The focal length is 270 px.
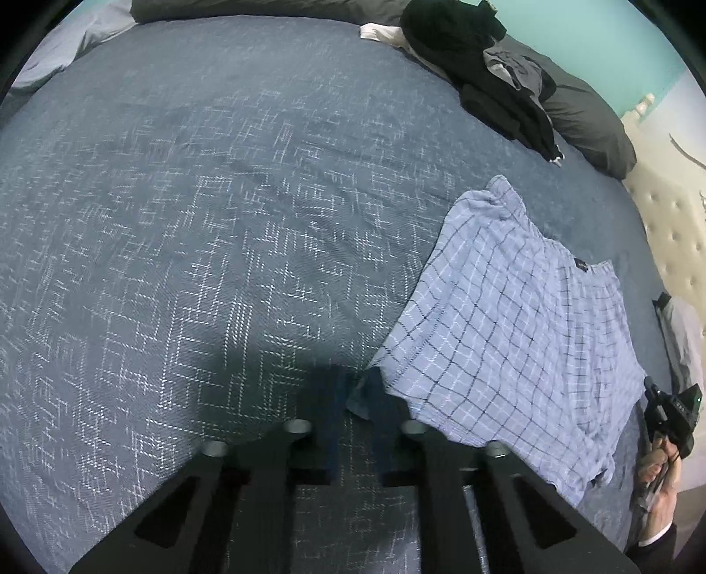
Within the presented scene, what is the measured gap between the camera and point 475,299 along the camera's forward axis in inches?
6.69

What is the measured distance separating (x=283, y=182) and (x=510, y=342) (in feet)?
0.610

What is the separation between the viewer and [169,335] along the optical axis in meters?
0.104

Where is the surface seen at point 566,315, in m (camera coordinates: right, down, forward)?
(0.208, 0.014, 0.208)

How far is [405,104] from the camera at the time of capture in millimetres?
261

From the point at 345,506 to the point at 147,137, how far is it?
0.279m

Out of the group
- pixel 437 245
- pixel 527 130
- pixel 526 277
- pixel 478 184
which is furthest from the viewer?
pixel 527 130

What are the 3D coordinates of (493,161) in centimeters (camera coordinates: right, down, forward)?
(17.4, -17.3, 27.7)

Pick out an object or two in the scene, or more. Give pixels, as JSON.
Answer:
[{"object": "grey pillow", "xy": [587, 123]}]

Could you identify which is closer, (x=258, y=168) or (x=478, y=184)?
(x=258, y=168)

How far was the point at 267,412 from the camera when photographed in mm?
107

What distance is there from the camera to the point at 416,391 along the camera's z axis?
13.3cm

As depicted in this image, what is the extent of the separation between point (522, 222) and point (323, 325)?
220mm

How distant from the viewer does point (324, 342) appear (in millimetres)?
126

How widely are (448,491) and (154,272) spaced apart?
0.493 feet

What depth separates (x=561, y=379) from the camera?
0.179 m

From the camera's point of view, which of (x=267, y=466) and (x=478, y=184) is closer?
(x=267, y=466)

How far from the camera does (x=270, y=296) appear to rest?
12.6cm
